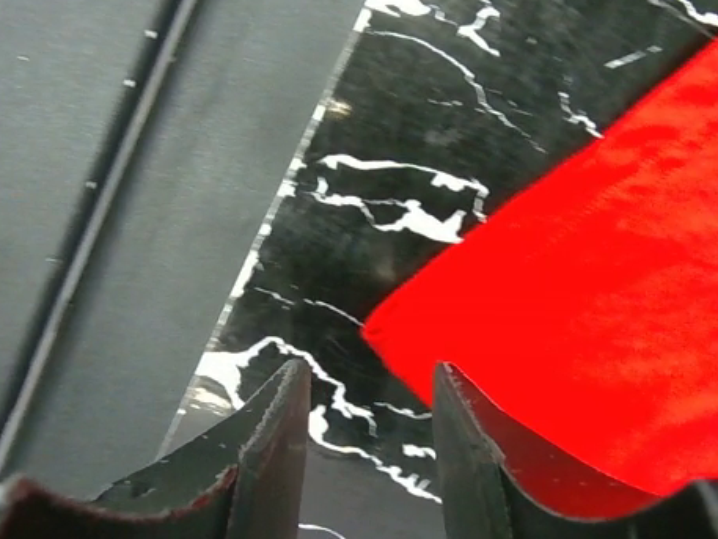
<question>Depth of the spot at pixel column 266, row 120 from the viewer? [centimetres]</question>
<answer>Looks like 15.8 cm.</answer>
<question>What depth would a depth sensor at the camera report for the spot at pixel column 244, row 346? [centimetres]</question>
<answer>Roughly 16.8 cm.</answer>
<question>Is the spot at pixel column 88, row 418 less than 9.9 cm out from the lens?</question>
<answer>Nope</answer>
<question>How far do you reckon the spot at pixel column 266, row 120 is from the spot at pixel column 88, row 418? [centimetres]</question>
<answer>Somewhere around 9.4 cm.</answer>
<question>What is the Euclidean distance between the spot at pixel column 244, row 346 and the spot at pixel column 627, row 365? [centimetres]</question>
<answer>Roughly 11.1 cm.</answer>
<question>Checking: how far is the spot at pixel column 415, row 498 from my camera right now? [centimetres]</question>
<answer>It's roughly 18.1 cm from the lens.</answer>
